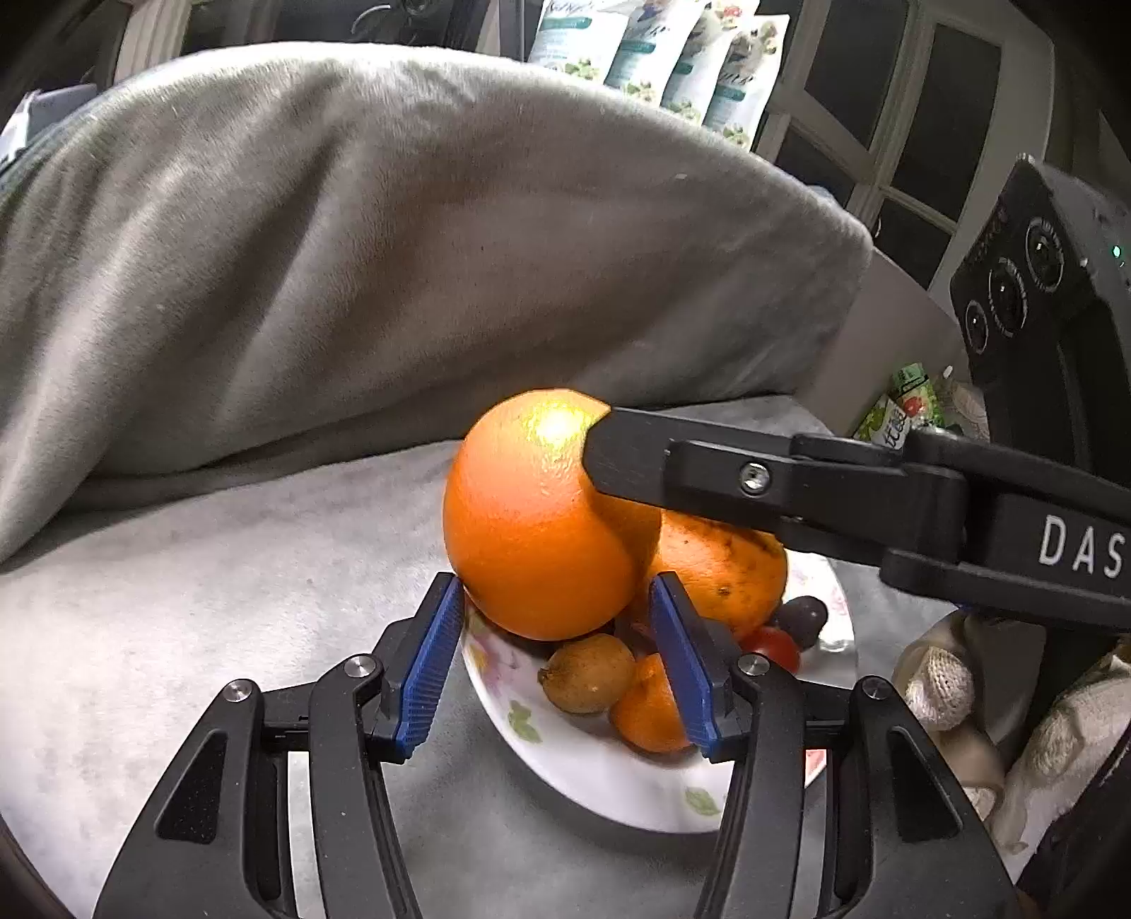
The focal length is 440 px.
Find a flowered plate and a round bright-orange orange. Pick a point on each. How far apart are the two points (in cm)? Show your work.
Flowered plate: at (677, 792), depth ≈ 10.8 cm
Round bright-orange orange: at (551, 556), depth ≈ 10.7 cm
Offset across the image ≈ 9.3 cm
Depth offset = 10.8 - 10.7 = 0.1 cm
Total distance = sqrt(offset across the image^2 + depth offset^2) = sqrt(9.3^2 + 0.1^2) = 9.3 cm
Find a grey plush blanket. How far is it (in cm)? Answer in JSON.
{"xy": [273, 263], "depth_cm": 12.1}
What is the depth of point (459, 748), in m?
0.126
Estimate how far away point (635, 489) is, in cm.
8.8
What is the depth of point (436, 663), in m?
0.090
